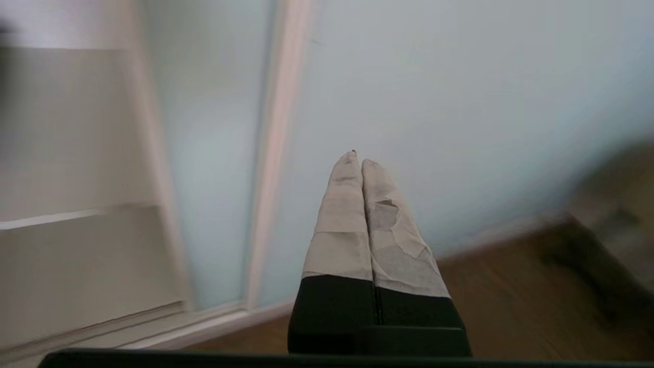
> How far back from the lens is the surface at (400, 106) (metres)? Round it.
0.54 m
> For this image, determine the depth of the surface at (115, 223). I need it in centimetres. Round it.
103 cm
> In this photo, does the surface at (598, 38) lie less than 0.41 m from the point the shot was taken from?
no
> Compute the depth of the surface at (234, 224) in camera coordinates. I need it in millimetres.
660 mm
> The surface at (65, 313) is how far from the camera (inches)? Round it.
33 in
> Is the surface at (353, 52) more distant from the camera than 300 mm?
yes
